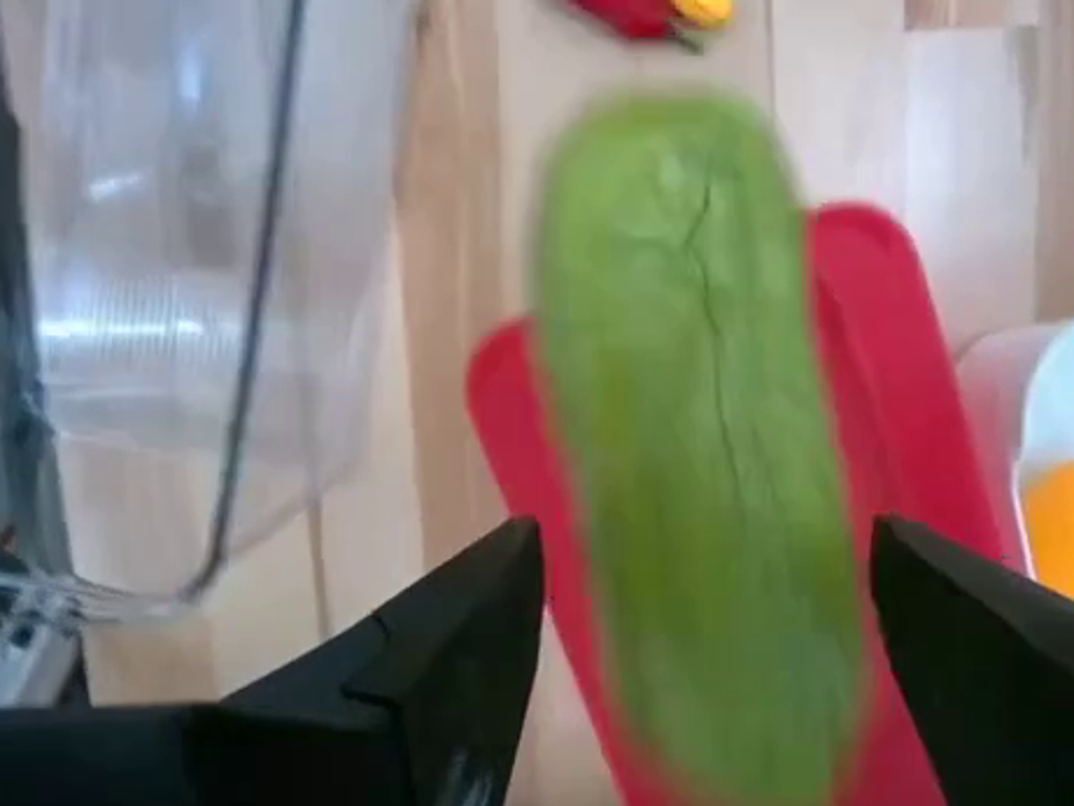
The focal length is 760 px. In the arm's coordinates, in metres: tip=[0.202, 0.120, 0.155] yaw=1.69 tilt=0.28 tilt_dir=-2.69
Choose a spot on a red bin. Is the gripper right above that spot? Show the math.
Red bin: pixel (907, 399)
Spot straight below the gripper: (715, 438)
Error right in the image: about 0.052 m
Error up in the image: about 0.017 m
Image right, in the arm's axes = (cos(yaw), sin(yaw)) = (cos(1.69), sin(1.69)) = (-0.119, 0.993)
Image up, in the arm's axes = (-sin(yaw), cos(yaw)) = (-0.993, -0.119)
Move = error right * image right + error up * image up = 0.052 * (-0.119, 0.993) + 0.017 * (-0.993, -0.119) = (-0.023, 0.050) m
Goal = tip + move = (0.202, 0.120) + (-0.023, 0.050) = (0.179, 0.170) m
Length of the move = sqrt((-0.023)^2 + 0.050^2) = 0.055 m
Lined up (within 0.02 m)? 0.055 >= 0.02, so no
